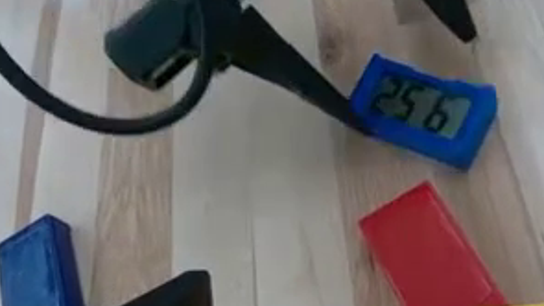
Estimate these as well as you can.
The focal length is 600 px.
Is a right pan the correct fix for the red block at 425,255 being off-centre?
Yes.

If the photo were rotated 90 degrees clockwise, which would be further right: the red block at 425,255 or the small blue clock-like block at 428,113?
The small blue clock-like block.

